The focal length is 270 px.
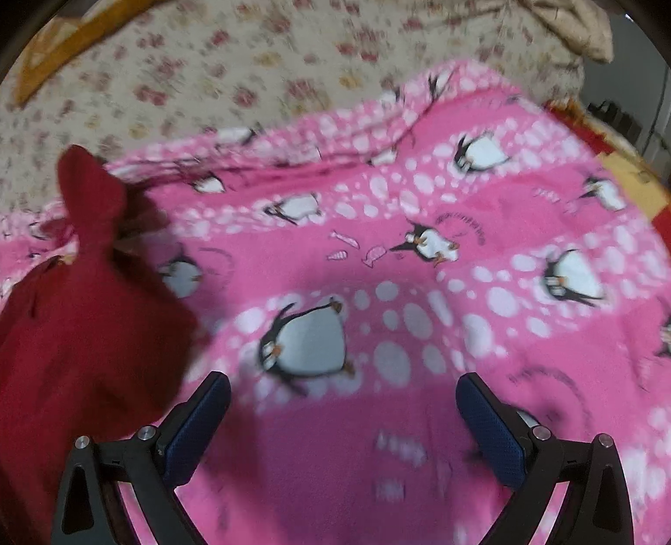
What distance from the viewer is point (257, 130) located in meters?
0.241

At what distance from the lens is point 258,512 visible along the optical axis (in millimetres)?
75

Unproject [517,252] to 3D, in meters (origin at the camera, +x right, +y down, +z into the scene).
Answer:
(0.122, -0.017, 0.151)

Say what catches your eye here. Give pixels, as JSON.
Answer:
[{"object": "floral bedsheet", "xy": [206, 68]}]

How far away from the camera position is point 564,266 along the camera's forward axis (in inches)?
5.14

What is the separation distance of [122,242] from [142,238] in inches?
1.30

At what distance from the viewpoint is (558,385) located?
8.3cm

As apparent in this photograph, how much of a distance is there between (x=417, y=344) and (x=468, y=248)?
0.271ft

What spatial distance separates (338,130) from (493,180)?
0.155 m

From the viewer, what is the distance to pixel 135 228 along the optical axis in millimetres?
226

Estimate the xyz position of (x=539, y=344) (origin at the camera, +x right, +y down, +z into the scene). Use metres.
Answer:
(0.102, 0.033, 0.102)

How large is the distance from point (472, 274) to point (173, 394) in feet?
0.616

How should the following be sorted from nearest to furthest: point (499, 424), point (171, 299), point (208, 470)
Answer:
1. point (499, 424)
2. point (208, 470)
3. point (171, 299)

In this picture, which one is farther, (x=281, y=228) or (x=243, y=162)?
(x=243, y=162)

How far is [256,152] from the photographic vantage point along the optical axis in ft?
0.796

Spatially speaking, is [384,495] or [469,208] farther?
[469,208]

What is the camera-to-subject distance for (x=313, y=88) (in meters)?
0.254

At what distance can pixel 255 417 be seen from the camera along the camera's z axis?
4.22 inches
